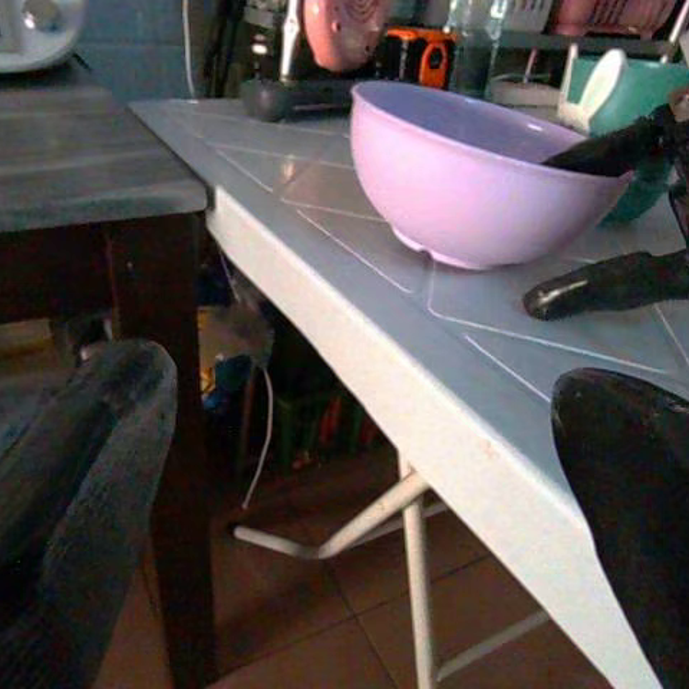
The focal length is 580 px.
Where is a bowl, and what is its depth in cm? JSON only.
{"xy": [448, 165], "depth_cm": 24.0}
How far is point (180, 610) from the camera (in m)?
0.653
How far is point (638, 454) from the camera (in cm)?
7.7
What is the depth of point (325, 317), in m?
0.284
